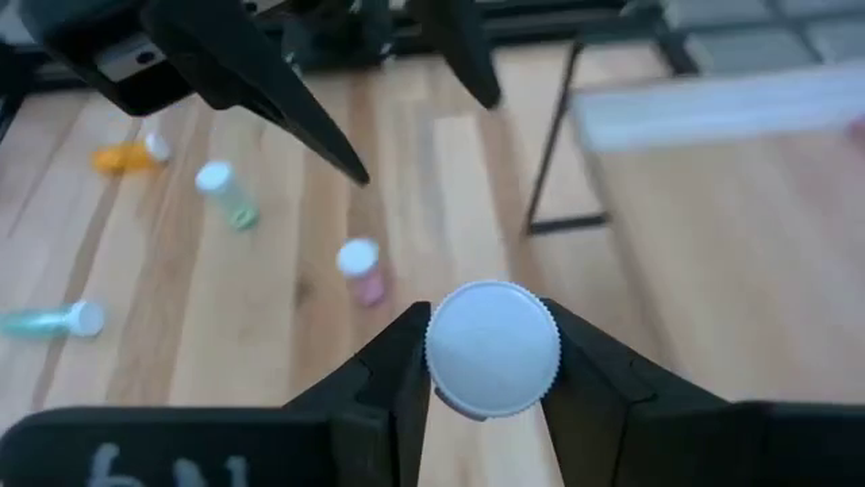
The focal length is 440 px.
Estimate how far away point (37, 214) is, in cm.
40.2
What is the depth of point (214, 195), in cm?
34.4
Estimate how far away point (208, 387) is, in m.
0.316
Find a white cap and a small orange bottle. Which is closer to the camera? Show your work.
White cap: at (493, 349), depth ≈ 8.3 cm
Small orange bottle: at (142, 154), depth ≈ 41.8 cm
Compare the depths: 8.3 < 41.8
Closer to the camera: white cap
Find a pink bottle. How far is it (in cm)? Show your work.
Pixel: (358, 252)
Edges: (344, 275), (380, 269)
Span in the image = √((380 - 344)² + (275 - 269)²) = 36 px
Real span ≈ 2.5 cm
Depth = focal length · real span / span in the image = 440 · 2.5 / 36 = 30.6 cm
